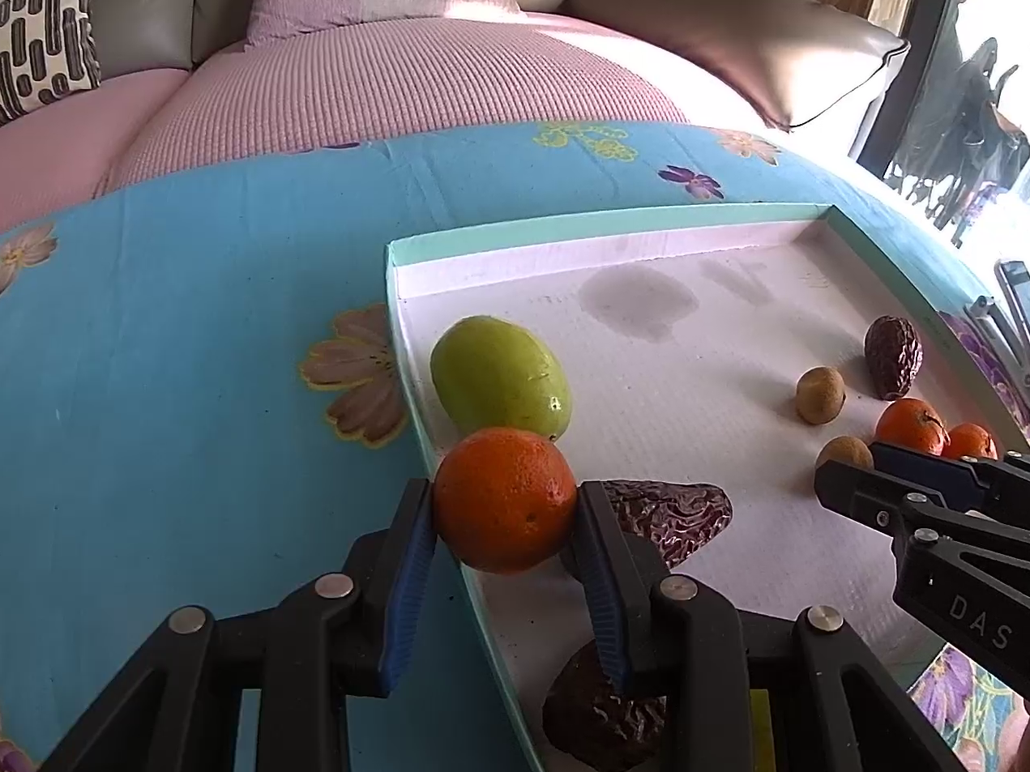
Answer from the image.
Prompt: I'm about to grab the orange near [506, 487]. How wide is it?
Response: 32 millimeters

Prompt: Which of the two, the orange near [506, 487] or the blue cloth near [87, 432], is further from the camera?
Response: The blue cloth

Prompt: Judging from the image, how far is the orange near [506, 487] from the blue cloth near [87, 432]?
Response: 185 millimeters

